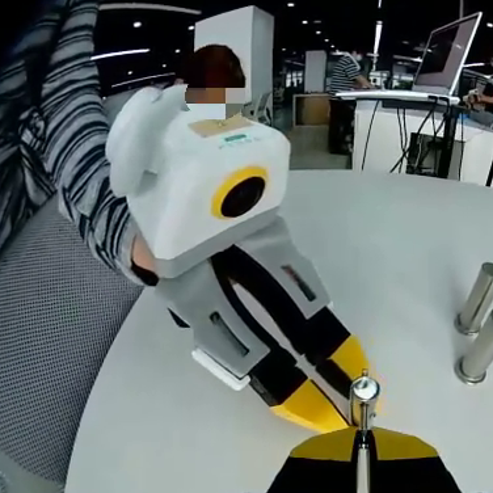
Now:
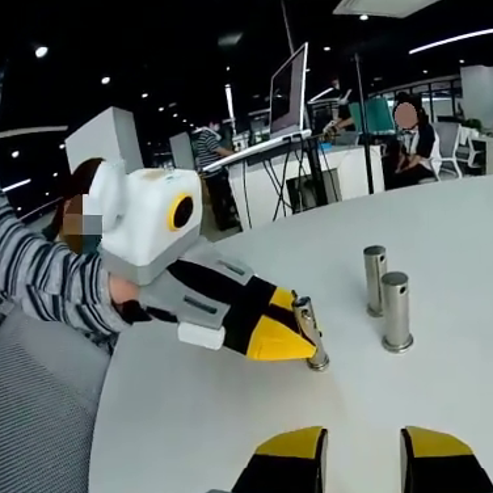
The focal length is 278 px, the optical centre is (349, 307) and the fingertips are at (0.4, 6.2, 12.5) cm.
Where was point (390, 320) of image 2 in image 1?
[476, 350]
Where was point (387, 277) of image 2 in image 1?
out of view
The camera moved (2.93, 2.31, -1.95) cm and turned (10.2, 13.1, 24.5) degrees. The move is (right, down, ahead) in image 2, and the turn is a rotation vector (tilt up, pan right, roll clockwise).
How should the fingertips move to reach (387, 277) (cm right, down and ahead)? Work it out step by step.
Match in image 1: out of view, so can't triangulate
Depth by eye ~ 19.8 cm
Right of the camera = (x - centre x) * depth / focal length = (387 - 349) * 19.8 / 278 = 2.7 cm
Down from the camera = (y - centre y) * depth / focal length = (277 - 307) * 19.8 / 278 = -2.1 cm
From the fingertips = (right, down, depth) - fingertips = (2.7, -2.1, 19.8) - (0.4, 6.2, 12.5) = (2.3, -8.3, 7.3) cm
Is that point where the fingertips would close? no
